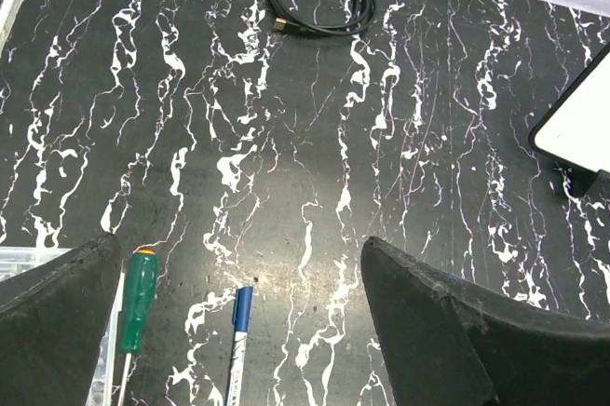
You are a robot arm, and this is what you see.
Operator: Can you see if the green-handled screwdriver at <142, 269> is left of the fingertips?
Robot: yes
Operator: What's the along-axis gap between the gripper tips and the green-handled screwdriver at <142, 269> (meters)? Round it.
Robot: about 0.09 m
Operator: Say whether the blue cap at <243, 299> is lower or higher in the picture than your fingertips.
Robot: lower
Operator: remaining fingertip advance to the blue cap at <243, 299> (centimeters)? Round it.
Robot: about 8 cm
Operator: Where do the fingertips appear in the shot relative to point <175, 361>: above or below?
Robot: above
